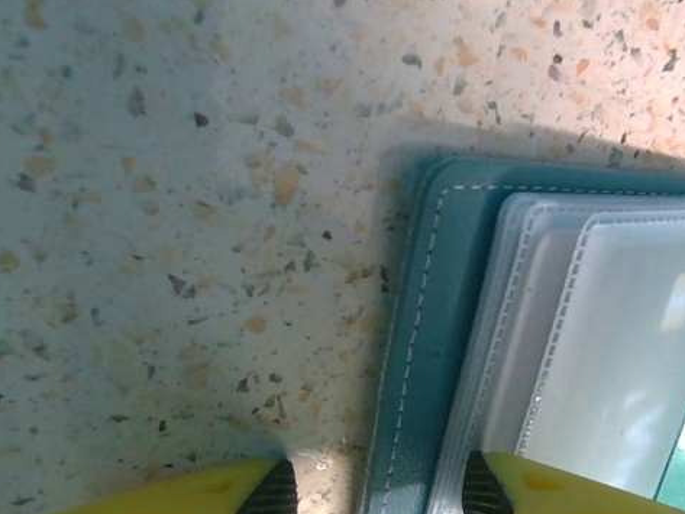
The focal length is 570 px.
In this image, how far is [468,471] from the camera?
8.9 cm

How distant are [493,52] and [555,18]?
0.011m

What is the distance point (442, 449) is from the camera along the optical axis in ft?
0.299

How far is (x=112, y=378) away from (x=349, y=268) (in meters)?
0.035

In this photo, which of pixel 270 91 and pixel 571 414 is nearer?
pixel 270 91

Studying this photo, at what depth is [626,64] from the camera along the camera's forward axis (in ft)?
0.288

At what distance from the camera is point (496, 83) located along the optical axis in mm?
80

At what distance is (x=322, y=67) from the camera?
0.229ft

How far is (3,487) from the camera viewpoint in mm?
73

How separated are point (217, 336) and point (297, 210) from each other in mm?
20

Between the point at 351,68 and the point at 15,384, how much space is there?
5.7cm

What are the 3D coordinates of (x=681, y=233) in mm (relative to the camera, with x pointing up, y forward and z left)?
(4, 89, -55)

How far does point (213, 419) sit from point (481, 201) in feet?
0.161

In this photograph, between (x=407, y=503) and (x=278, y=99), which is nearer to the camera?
(x=278, y=99)

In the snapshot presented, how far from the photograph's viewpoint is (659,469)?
121mm

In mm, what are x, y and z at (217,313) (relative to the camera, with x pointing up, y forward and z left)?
(-8, 76, 17)

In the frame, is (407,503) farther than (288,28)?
Yes

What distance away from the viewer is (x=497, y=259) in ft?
0.254

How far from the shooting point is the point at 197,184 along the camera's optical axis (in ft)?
0.227

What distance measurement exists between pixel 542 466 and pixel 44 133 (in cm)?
7.7

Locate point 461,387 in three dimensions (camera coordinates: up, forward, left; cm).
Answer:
(-2.0, 8.6, -1.8)
